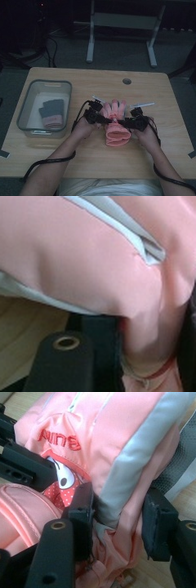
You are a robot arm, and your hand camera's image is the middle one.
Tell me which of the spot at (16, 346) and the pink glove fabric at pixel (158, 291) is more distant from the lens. the spot at (16, 346)
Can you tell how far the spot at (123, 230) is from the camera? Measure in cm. Approximately 7.4 centimeters.
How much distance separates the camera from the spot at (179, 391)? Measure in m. 0.096 meters from the camera.
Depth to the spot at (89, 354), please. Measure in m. Close to 0.067 meters.
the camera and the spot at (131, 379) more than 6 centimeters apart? Yes
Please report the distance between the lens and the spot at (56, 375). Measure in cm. Approximately 6.1 centimeters.
